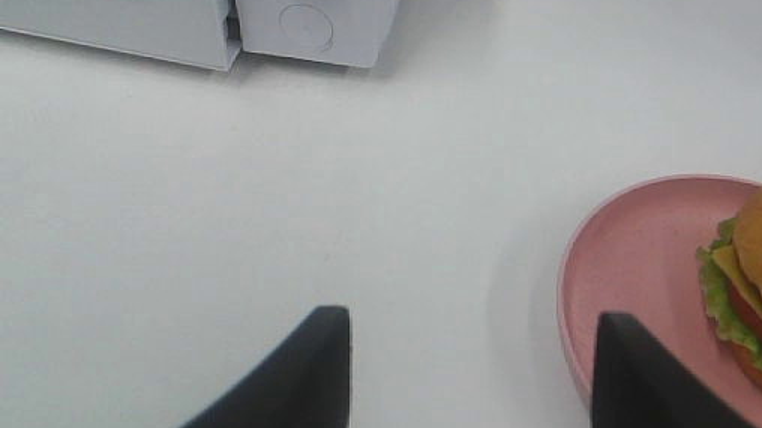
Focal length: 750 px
**If you cut the photo in half but wanted to keep the part of the salmon-pink plate seen at (632, 254), which half would you throw away, left or right?**
left

**In normalised coordinates running from -1 at the right edge to +1 at the left edge, is the salmon-pink plate seen at (632, 254)'s horizontal coordinate positive or negative?**
negative

